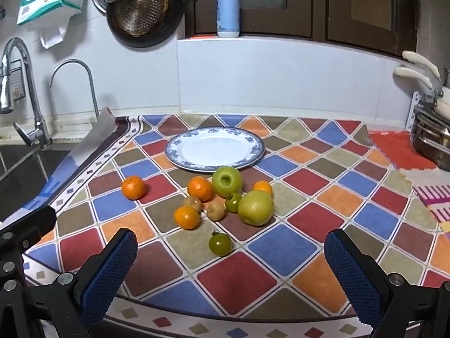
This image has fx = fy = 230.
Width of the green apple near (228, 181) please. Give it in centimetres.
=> About 4.7 cm.
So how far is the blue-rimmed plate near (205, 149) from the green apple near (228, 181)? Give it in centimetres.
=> About 18.4 cm.
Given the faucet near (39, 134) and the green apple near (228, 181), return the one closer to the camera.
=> The green apple.
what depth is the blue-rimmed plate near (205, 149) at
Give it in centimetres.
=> About 52.1 cm.
